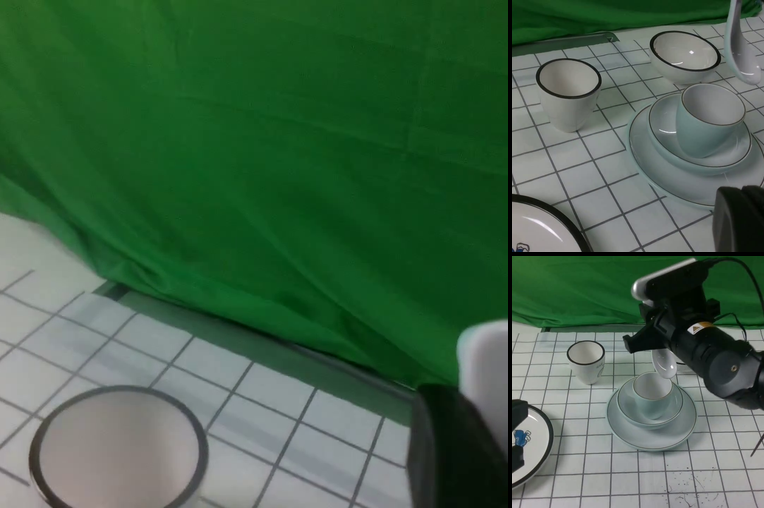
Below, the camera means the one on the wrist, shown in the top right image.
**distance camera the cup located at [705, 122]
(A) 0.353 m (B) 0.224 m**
(A) 0.353 m

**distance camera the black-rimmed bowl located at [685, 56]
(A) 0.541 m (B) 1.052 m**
(A) 0.541 m

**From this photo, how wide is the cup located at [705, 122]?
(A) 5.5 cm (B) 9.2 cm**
(B) 9.2 cm

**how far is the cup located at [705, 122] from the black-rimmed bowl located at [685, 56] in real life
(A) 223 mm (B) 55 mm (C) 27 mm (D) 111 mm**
(A) 223 mm

